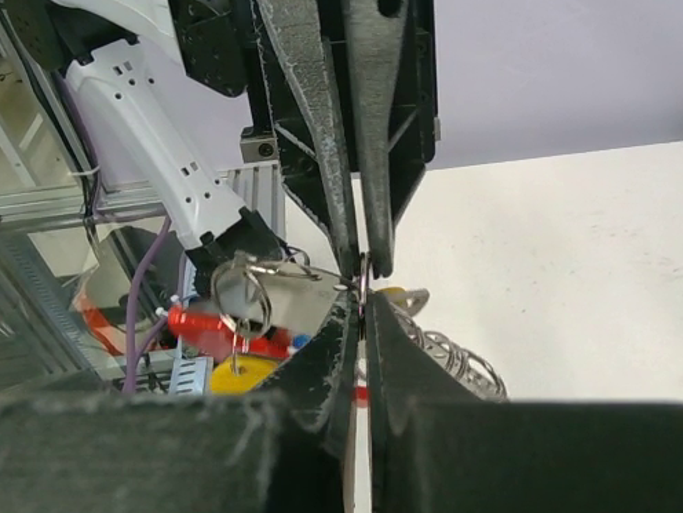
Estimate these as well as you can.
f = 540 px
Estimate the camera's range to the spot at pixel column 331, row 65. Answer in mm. 156mm
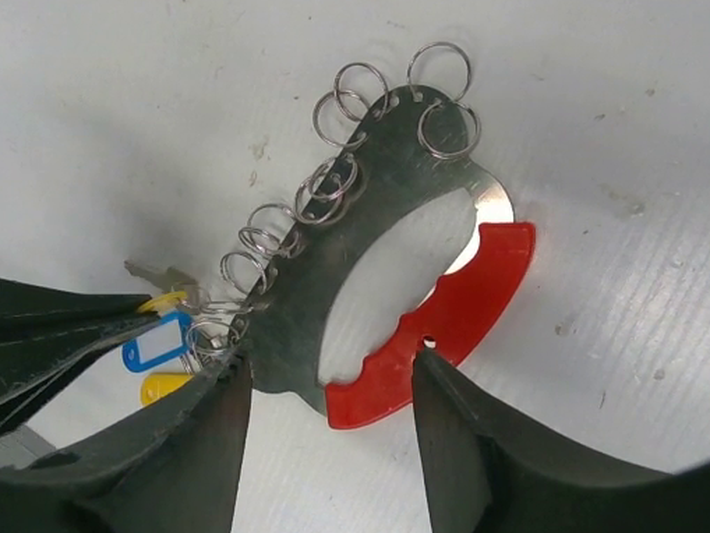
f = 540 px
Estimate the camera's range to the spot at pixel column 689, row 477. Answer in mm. 40mm
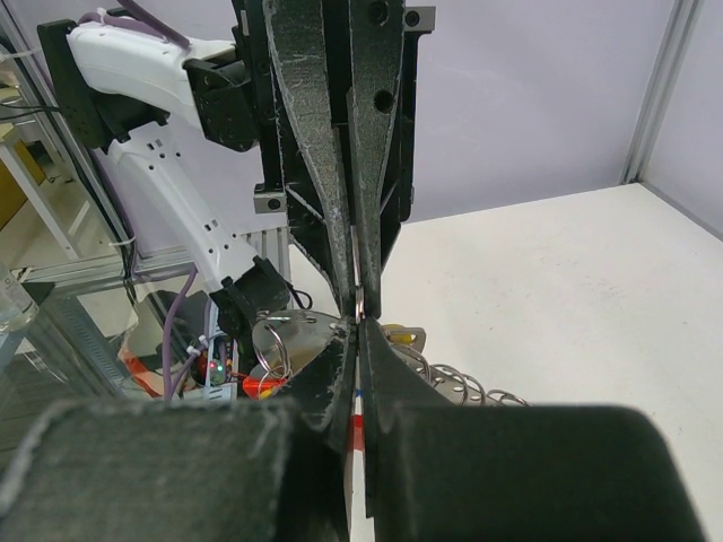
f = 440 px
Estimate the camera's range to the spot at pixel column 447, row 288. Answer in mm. 684mm
